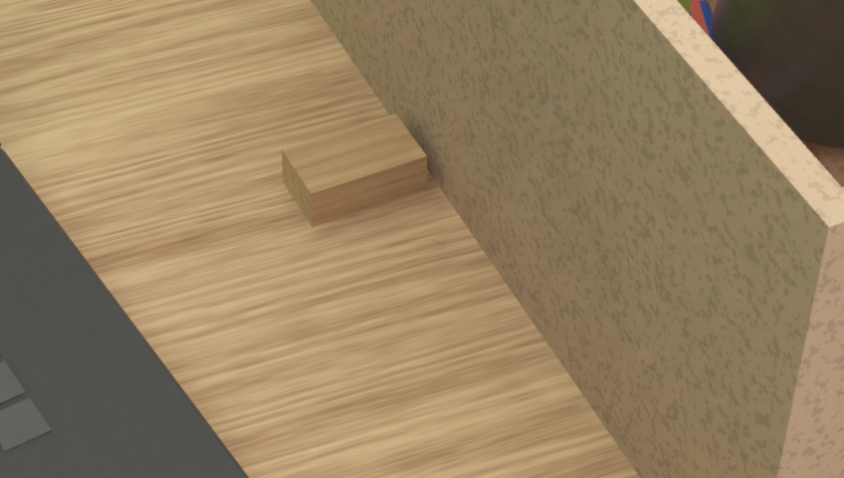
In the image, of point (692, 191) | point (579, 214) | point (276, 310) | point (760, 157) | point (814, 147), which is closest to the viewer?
point (760, 157)

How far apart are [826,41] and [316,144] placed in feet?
0.606

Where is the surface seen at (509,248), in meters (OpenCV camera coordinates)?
(0.030, 0.003, 0.735)

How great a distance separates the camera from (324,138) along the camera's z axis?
776 millimetres

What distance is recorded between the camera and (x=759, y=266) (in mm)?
567

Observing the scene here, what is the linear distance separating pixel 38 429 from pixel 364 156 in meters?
0.162

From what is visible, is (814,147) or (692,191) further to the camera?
(814,147)

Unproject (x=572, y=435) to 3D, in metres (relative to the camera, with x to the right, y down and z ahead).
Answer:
(0.049, 0.064, 0.699)

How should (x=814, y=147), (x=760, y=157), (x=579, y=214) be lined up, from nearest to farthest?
(x=760, y=157), (x=579, y=214), (x=814, y=147)

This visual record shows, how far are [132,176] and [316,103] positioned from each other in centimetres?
7.8

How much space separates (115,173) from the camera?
0.786 metres

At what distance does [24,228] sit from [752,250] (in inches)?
11.39

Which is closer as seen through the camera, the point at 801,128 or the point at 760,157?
the point at 760,157

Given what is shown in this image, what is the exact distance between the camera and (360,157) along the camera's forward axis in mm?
769

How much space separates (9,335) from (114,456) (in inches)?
2.58

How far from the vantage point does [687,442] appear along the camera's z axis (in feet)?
2.115

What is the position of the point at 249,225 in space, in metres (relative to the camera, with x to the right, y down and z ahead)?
(-0.062, -0.005, 0.767)

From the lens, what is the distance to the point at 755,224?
562 mm

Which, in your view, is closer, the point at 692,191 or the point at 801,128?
the point at 692,191

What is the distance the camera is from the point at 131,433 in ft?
2.237

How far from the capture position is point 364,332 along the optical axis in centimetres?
73.1

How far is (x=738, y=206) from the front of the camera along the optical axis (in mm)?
568

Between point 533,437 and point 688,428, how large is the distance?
0.073 meters
